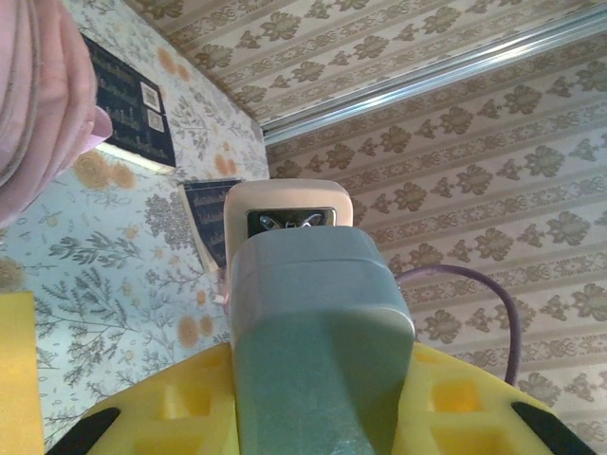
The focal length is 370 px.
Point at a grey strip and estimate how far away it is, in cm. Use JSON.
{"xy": [582, 24], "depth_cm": 73.7}
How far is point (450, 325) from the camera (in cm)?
74.5
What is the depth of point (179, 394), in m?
0.068
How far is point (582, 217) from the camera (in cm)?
70.0
